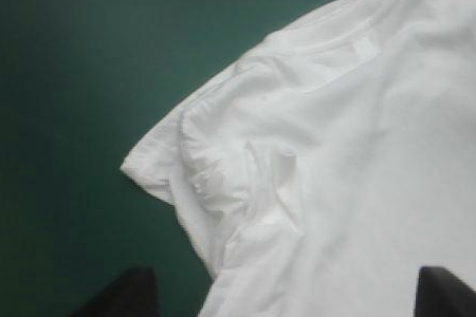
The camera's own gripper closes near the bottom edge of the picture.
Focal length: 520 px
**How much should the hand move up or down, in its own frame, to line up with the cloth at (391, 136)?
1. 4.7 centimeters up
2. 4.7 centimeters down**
2.

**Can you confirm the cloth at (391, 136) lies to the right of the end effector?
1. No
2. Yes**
2.

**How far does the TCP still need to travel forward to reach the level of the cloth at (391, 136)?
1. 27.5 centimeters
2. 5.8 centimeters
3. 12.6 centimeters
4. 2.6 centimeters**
1.

